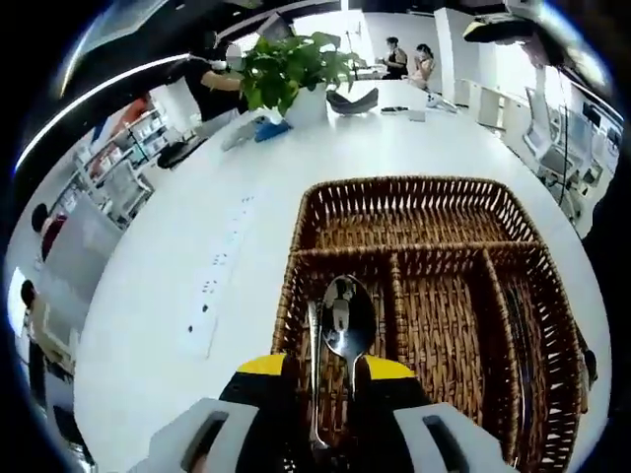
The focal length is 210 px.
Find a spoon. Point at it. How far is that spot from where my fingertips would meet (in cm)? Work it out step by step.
Where the fingertips would meet: at (322, 335), depth ≈ 12.4 cm
Spoon: at (349, 319), depth ≈ 13.8 cm
Ahead = object depth - fingertip depth = 13.8 - 12.4 = 1.4 cm
Right of the fingertips ≈ 1.8 cm
Down from the fingertips ≈ -0.6 cm
Total distance = √(ahead² + right² + down²) = √(1.4² + 1.8² + (-0.6)²) = 2.4 cm
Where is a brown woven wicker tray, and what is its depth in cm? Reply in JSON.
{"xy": [458, 305], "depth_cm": 15.6}
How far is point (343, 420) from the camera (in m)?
0.121
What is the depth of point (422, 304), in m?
0.165
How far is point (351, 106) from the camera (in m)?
0.508
